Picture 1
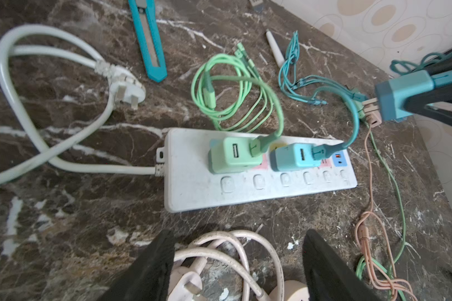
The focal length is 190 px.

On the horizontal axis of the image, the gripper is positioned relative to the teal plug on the left.
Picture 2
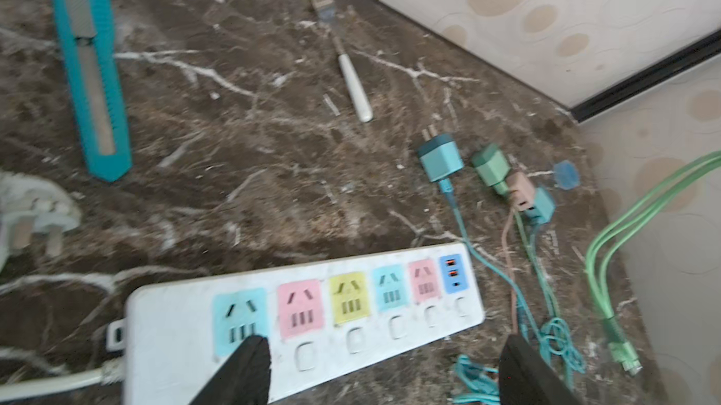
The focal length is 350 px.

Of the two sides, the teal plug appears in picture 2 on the right.
